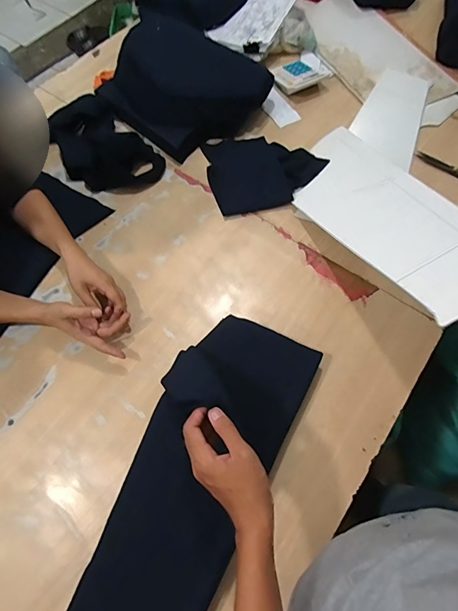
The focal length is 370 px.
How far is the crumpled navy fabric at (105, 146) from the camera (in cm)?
88.3
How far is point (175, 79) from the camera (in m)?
0.89
